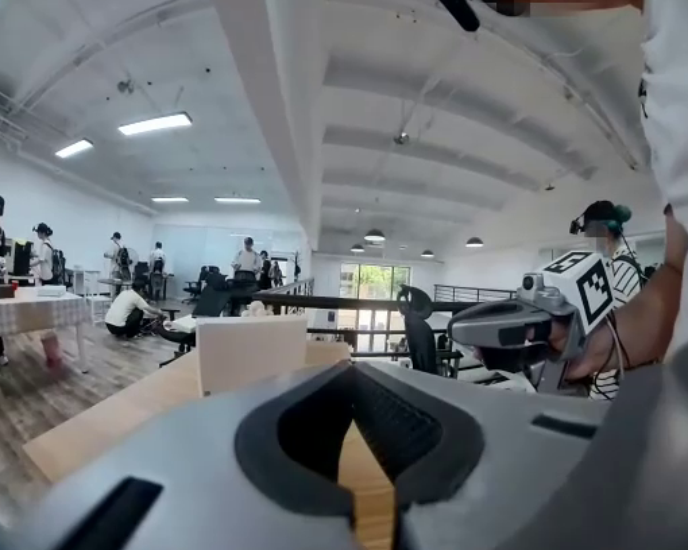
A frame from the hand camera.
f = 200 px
depth of the surface at (491,107)
Measure in meters. Format: JSON -> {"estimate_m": 1.98}
For the surface at (325,126) and the surface at (190,162), which is farther from the camera? Format: JSON -> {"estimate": "surface at (190,162)"}
Which sits further from the lens, the surface at (286,99) or the surface at (437,281)? Format: JSON -> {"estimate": "surface at (437,281)"}
whether the surface at (502,240) is farther from the viewer than the surface at (498,178)
Format: JSON -> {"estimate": true}
Any idea how far the surface at (286,99) is from the surface at (502,240), in meters? Format: JSON -> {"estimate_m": 6.69}
